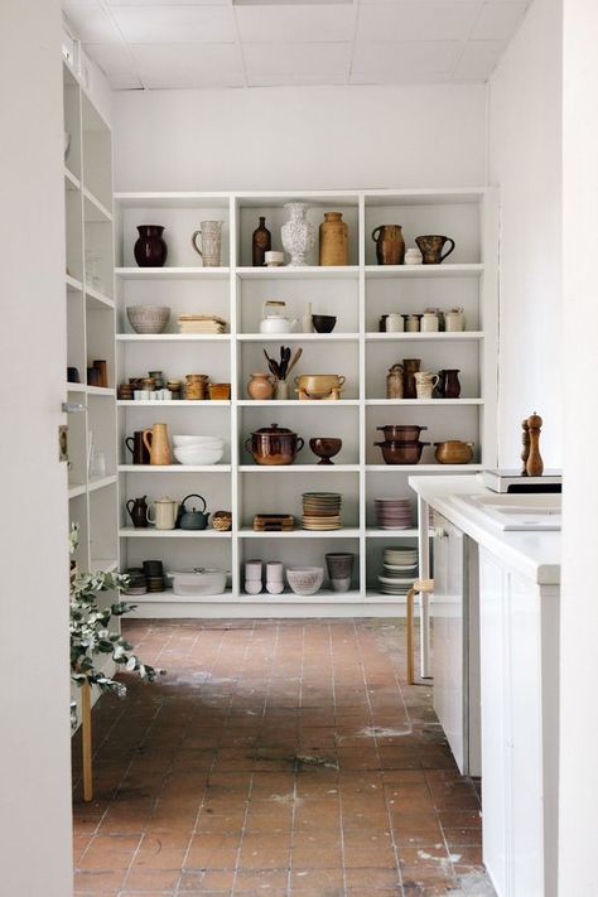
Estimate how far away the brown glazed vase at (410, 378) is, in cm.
568.8
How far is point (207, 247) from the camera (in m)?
5.668
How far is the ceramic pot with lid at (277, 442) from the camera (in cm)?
557.8
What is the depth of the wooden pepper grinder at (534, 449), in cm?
329.1
